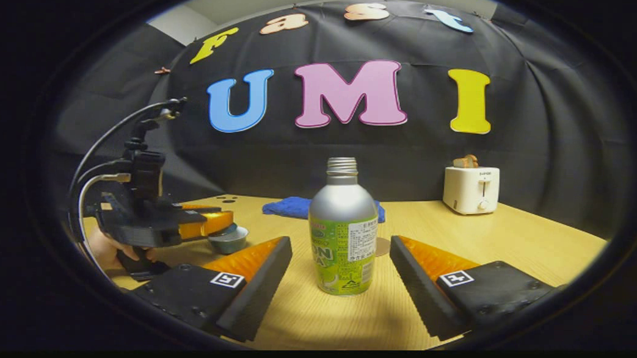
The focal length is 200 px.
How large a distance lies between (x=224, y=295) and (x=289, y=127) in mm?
659

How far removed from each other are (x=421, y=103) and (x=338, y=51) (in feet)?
1.202

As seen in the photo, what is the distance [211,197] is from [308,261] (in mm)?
668

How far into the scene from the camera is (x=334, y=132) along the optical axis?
2.102ft

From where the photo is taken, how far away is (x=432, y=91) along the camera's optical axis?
20.30 inches

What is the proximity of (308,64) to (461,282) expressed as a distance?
29.39 inches

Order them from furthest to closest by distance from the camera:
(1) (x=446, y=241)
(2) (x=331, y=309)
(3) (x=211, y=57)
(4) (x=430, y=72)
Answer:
(3) (x=211, y=57) > (4) (x=430, y=72) > (1) (x=446, y=241) > (2) (x=331, y=309)

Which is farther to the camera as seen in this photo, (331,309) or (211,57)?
(211,57)

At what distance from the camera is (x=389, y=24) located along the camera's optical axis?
48.0 cm

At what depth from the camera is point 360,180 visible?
680mm

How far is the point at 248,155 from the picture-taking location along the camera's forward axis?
73.3cm

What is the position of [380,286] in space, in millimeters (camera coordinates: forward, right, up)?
(214, 76, -164)

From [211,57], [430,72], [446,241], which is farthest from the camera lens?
[211,57]

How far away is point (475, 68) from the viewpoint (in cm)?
43.5

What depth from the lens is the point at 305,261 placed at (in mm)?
302

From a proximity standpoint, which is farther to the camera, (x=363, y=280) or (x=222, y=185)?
(x=222, y=185)

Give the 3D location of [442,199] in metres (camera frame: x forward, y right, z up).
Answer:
(0.630, 0.466, -0.094)

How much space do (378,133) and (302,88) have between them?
1.057ft

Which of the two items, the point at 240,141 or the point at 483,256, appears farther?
the point at 240,141

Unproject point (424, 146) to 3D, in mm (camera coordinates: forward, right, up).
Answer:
(585, 357, 125)

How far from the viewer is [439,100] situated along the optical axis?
1.702 feet

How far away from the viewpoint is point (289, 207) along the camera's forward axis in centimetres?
57.2

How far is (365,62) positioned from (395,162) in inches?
16.38
